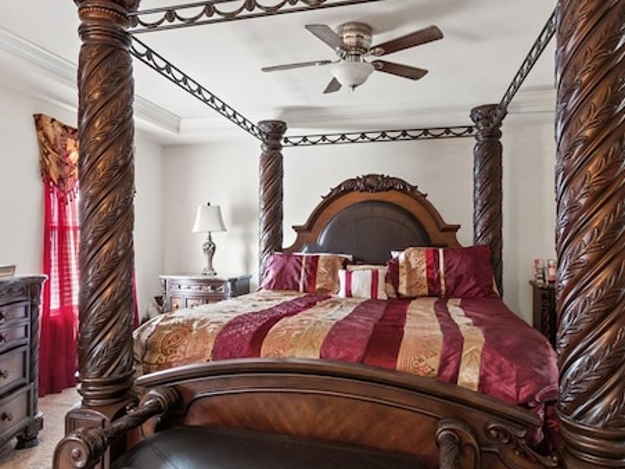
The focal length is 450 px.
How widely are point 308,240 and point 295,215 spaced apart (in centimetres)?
72

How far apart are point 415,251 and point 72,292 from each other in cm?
290

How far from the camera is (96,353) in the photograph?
175 centimetres

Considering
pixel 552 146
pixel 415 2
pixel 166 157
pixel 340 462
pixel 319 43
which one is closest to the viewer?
pixel 340 462

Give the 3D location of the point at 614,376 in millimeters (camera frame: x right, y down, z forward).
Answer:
(844, 396, 1302)

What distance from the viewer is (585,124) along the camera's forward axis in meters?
1.31

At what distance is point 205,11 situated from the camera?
71.7 inches

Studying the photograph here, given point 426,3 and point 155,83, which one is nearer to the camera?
point 426,3

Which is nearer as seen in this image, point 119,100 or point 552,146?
point 119,100

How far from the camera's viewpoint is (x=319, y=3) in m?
1.66

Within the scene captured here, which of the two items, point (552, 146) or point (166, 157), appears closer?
point (552, 146)

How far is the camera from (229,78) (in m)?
3.54

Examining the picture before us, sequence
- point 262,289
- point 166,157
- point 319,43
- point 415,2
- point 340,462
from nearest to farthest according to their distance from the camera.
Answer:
point 340,462 < point 415,2 < point 319,43 < point 262,289 < point 166,157

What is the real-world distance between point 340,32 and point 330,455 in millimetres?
2198

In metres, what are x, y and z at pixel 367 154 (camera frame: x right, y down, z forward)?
(0.58, -0.84, 4.77)

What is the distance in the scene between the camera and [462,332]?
1.95 m

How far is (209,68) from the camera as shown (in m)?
3.34

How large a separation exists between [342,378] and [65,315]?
9.88ft

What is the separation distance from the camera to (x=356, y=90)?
3841 millimetres

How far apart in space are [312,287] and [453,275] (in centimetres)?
103

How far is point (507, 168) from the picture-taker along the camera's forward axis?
4.50m

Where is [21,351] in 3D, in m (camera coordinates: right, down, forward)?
(-1.77, 0.71, 2.74)

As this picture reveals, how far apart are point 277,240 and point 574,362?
3.01 m
